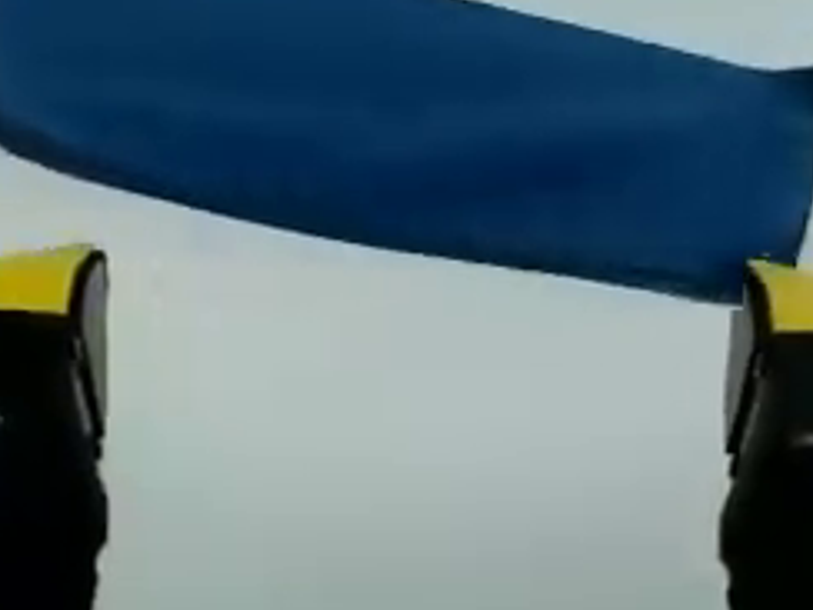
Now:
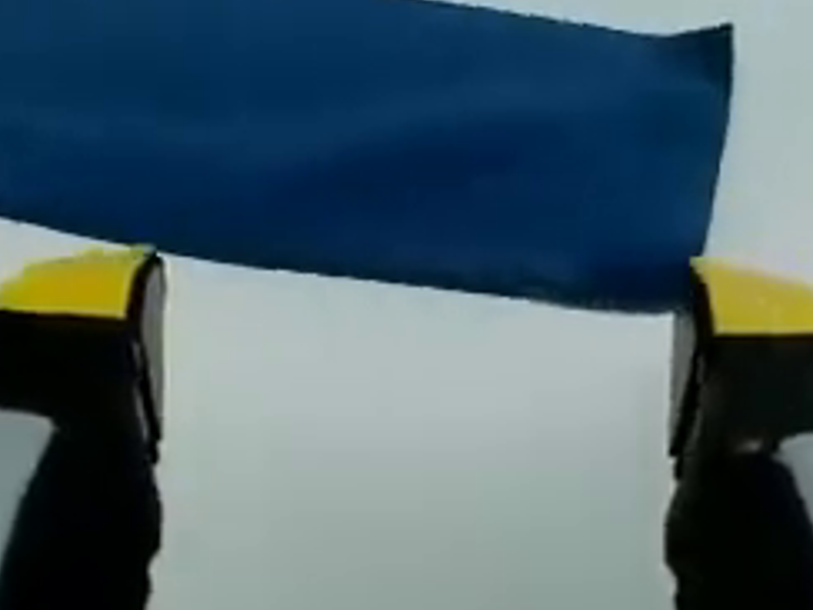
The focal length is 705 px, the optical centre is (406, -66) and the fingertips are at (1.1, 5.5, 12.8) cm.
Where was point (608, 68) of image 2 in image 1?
[712, 95]
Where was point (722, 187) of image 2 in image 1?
out of view
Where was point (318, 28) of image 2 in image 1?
[436, 36]
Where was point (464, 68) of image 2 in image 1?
[574, 84]
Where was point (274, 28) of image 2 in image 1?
[394, 32]
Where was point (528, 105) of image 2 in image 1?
[641, 122]
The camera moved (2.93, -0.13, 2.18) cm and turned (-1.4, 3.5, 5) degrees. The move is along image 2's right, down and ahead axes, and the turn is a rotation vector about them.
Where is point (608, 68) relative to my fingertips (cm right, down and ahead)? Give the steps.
In image 1: (712, 95)
Lens distortion: too large to triangulate
Estimated depth ≈ 19.7 cm
Right of the camera ≈ 5.9 cm
Down from the camera ≈ 3.9 cm
Offset = (right, down, depth) − fingertips = (5.9, 3.9, 19.7) − (1.1, 5.5, 12.8) = (4.8, -1.6, 6.9) cm
Between the fingers? no
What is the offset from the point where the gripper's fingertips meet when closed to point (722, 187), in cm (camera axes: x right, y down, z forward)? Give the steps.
In image 1: out of view, so can't triangulate
Estimated depth ≈ 15.9 cm
Right of the camera ≈ 8.1 cm
Down from the camera ≈ 6.5 cm
Offset = (right, down, depth) − fingertips = (8.1, 6.5, 15.9) − (1.1, 5.5, 12.8) = (7.0, 1.0, 3.1) cm
Between the fingers? no
